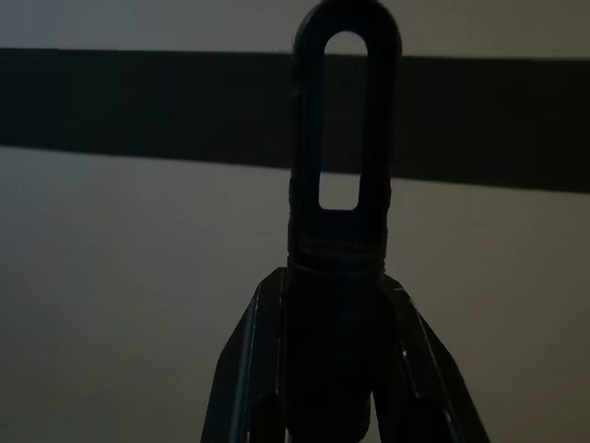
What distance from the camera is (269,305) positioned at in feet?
0.265

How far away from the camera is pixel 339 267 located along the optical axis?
7.7 centimetres

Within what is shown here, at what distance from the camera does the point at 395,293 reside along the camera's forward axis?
0.085 metres

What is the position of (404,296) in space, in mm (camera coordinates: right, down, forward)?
(24, 17, 85)

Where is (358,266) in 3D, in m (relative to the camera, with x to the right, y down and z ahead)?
(0.012, 0.009, 0.077)

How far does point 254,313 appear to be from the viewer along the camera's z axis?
7.9 cm

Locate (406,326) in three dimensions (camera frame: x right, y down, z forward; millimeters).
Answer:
(22, 22, 77)

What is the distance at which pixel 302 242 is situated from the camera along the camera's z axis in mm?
80

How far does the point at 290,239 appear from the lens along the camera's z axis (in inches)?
3.23

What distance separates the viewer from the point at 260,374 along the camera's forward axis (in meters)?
0.065

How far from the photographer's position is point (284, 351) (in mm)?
71

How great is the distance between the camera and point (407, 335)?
7.4 centimetres
